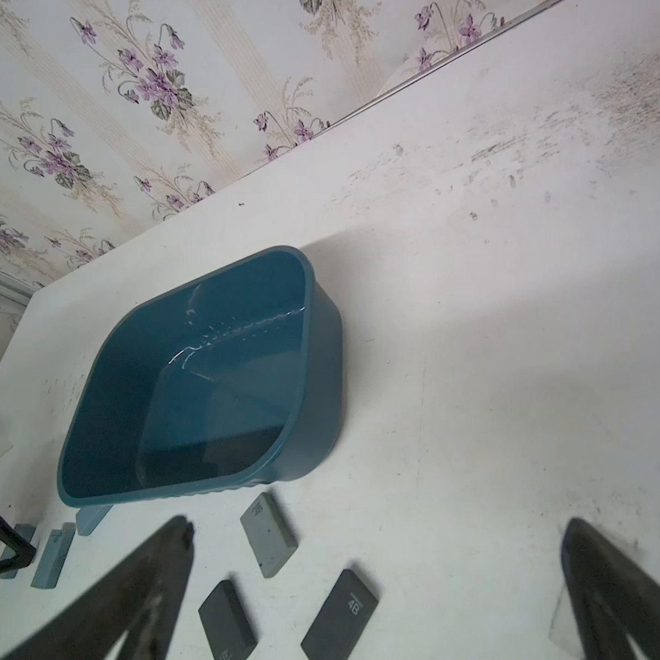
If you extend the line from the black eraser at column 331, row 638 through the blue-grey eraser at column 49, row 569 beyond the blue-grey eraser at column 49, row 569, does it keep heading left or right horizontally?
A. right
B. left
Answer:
B
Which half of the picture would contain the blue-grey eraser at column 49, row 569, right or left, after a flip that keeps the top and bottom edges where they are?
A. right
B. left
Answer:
A
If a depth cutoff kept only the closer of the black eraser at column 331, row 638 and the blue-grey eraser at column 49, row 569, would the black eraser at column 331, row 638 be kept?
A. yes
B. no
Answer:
A
